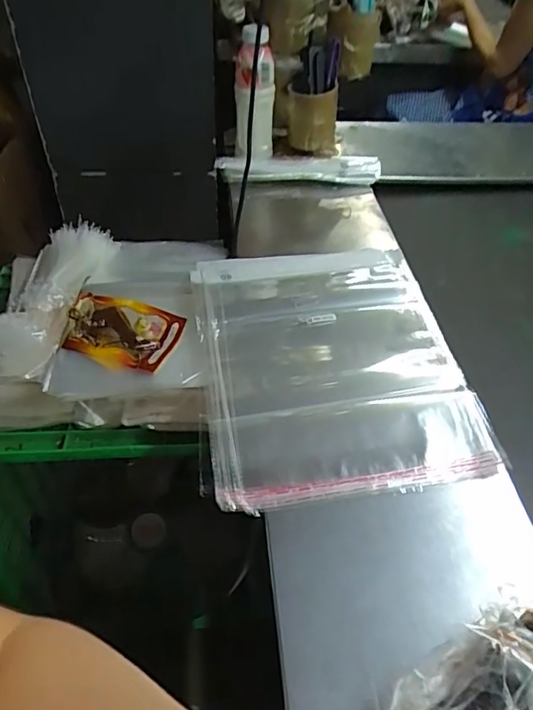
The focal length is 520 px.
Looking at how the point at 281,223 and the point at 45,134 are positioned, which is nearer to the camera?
the point at 281,223

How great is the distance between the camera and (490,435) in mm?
521

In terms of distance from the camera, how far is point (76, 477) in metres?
1.02

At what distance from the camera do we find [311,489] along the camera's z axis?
0.49m

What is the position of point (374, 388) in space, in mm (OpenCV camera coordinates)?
(118, 36, 570)

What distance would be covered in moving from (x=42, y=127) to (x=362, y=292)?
1.51 m

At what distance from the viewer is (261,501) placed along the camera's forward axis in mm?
480

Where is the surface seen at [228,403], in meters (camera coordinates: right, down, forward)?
(-0.040, 0.052, 0.561)

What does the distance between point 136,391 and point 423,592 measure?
0.36 metres

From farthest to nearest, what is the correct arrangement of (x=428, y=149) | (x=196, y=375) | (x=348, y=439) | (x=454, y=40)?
1. (x=454, y=40)
2. (x=428, y=149)
3. (x=196, y=375)
4. (x=348, y=439)

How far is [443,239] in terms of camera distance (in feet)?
2.72

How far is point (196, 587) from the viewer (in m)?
0.97

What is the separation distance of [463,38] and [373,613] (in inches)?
62.20

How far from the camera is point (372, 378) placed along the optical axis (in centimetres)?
57.9

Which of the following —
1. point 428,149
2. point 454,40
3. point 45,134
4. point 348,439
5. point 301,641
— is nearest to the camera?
point 301,641

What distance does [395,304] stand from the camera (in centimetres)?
66.0

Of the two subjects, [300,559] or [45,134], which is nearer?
[300,559]

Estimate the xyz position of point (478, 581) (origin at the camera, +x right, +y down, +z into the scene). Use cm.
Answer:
(17.6, 18.9, 43.4)

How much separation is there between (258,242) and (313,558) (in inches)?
26.36

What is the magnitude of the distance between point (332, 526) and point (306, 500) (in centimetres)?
3.3

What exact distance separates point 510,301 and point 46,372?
2.023 ft

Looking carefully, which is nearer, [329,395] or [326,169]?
[329,395]

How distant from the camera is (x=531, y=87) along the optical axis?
125.6 centimetres
